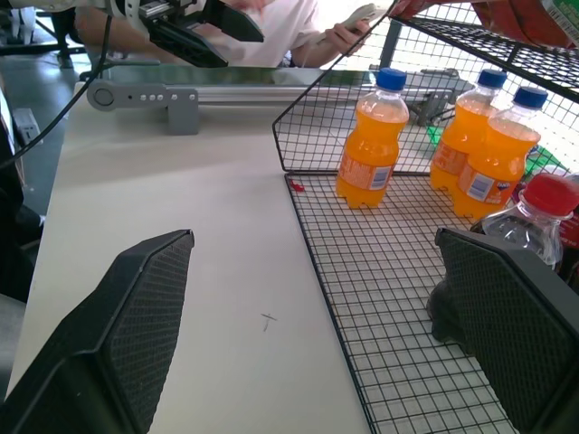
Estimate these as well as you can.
1. By how much does the camera's distance to the point at (440, 77) exceed its distance to the point at (515, 293)?
(A) 130.4 cm (B) 63.8 cm
B
2. So how far away from us is the point at (39, 279) in this picture?
(A) 29.8 cm (B) 65.0 cm (C) 141.7 cm (D) 308.7 cm
A
3. Using depth, how far is the point at (56, 254) from the point at (39, 279)?
(A) 3.1 cm (B) 27.1 cm (C) 13.1 cm (D) 6.4 cm
A
4. What's farther from the viewpoint: the point at (266, 276) or the point at (351, 167)?
(A) the point at (266, 276) (B) the point at (351, 167)
B
